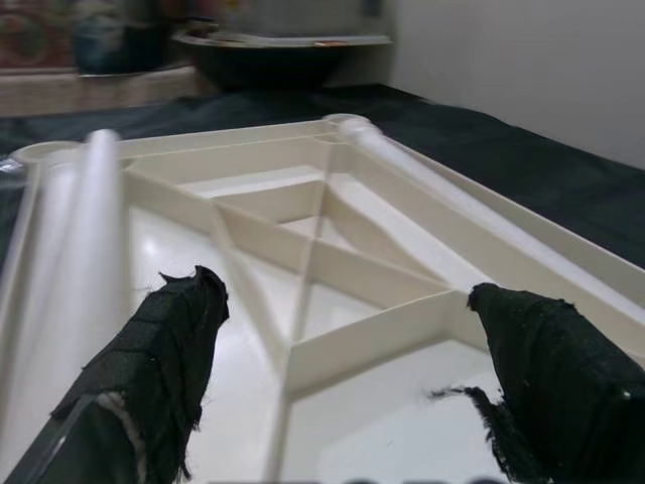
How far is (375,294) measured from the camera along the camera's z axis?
27.8 centimetres

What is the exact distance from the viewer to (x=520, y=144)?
59.5 cm

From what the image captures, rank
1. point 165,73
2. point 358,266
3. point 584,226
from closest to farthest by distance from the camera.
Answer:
1. point 358,266
2. point 584,226
3. point 165,73

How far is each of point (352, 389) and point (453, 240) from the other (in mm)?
168

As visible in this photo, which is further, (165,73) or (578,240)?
(165,73)

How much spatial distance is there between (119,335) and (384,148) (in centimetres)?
39.4

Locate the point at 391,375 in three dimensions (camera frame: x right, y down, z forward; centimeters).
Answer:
(3.7, 7.4, 23.2)

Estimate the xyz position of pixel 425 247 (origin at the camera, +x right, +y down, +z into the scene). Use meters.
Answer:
(0.082, 0.003, 0.337)

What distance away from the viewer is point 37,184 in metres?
0.366

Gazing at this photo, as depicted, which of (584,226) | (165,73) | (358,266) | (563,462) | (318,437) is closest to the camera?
(563,462)

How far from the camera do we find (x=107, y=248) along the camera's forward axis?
235 mm

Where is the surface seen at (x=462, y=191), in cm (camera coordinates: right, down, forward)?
(11.7, -4.5, 35.1)

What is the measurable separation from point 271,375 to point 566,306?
166 millimetres

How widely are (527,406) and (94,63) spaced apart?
1.097 m

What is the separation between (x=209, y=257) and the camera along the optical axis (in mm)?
314

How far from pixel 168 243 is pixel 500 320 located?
0.285m

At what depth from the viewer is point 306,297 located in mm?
271

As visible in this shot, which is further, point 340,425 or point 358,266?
point 358,266

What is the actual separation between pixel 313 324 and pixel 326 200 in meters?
0.147

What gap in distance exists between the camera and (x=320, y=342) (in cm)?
22.5

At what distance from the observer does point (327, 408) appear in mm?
212

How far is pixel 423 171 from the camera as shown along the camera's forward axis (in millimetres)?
385
